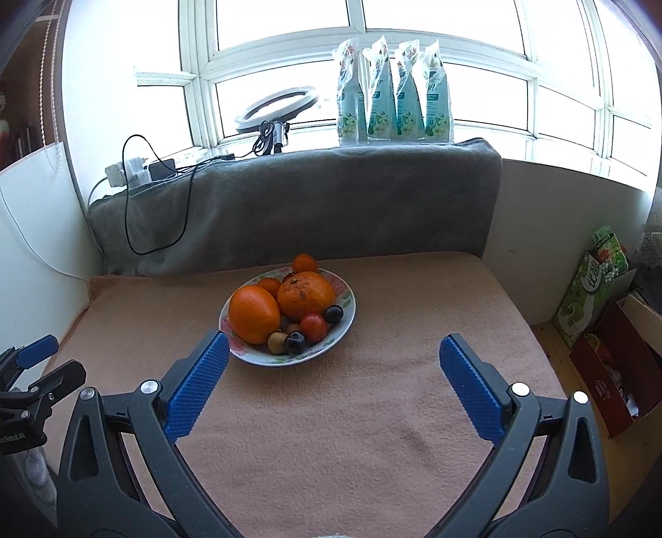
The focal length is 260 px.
Input: Check whether the small tan fruit at pixel (276, 342) lies at a greater depth than pixel (506, 425). True or false?
Output: true
Input: Looking at this photo, what's the depth of the red tomato at pixel (313, 327)?
Output: ~275 millimetres
Input: Which of pixel (437, 447) and pixel (441, 185) is the camera farther from?
Output: pixel (441, 185)
Input: Camera-wise, pixel (170, 297) or pixel (472, 459), which is closer?
Output: pixel (472, 459)
Input: Which sits further from the lens, pixel (352, 451) or pixel (398, 279)?
Output: pixel (398, 279)
Input: Determine the distance from pixel (398, 279) to the red tomato at pixel (313, 327).
Output: ~165 millimetres
Input: Between pixel (441, 185) and the small tan fruit at pixel (276, 342), what's the distance?
Output: ~310 millimetres
